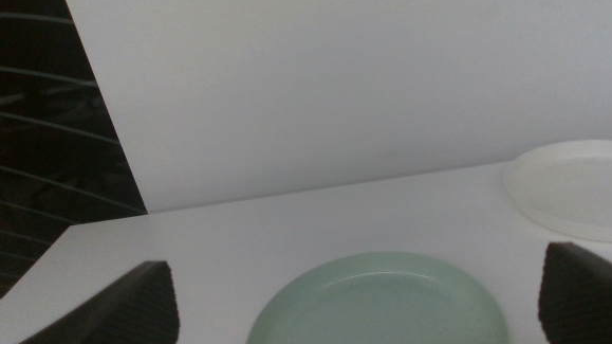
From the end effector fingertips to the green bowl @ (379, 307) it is 11.3 in.
